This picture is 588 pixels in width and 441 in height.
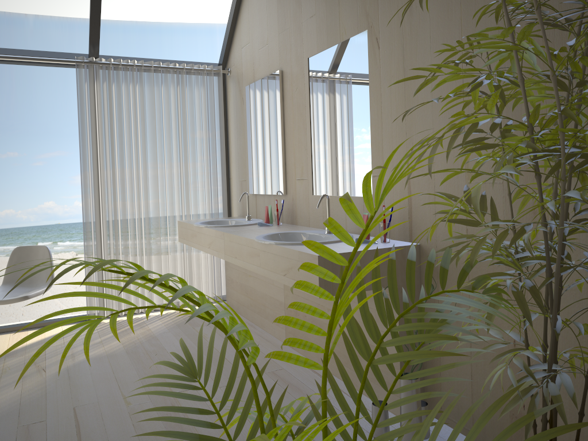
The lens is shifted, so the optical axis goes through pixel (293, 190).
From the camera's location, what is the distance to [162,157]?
4246 millimetres

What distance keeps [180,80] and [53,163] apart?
1036 cm

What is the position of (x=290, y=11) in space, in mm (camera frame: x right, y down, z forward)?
(-21, -1186, 3382)

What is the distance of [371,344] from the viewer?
2.46 m

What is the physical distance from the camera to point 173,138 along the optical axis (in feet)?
14.2

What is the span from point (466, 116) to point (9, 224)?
14001 millimetres

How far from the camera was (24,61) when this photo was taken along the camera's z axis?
3.89 m

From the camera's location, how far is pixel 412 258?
0.93 metres

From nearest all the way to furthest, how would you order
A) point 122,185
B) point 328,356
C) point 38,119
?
point 328,356
point 122,185
point 38,119

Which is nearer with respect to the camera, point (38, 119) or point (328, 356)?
point (328, 356)

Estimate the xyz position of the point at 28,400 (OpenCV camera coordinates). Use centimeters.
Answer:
(-137, 108, 261)

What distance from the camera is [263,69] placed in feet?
12.6

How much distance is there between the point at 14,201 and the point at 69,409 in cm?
1203

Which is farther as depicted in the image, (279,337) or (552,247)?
(279,337)

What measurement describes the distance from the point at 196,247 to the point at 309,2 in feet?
6.18

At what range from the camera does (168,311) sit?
4318mm

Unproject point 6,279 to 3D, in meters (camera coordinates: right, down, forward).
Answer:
(-2.04, 0.64, 3.61)

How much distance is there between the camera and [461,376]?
2.11m

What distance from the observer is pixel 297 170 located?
3.39 meters

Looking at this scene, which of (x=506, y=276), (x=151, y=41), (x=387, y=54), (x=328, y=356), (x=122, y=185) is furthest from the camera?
(x=151, y=41)

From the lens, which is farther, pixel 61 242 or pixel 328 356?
pixel 61 242

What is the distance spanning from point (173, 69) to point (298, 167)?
64.2 inches

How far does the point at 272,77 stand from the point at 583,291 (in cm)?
255
